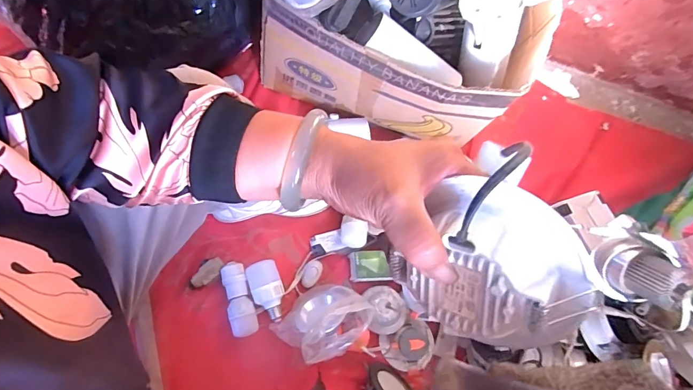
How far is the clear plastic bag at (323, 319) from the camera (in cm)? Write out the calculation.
Opposite edges: (364, 297), (304, 361)
Physical size ≈ 14.9 cm
Size in the image = √((364 − 304)² + (361 − 297)²) = 88 px
Focal length ≈ 400 px
Depth = focal length × physical size ÷ size in the image = 400 × 14.9 ÷ 88 = 67.7 cm
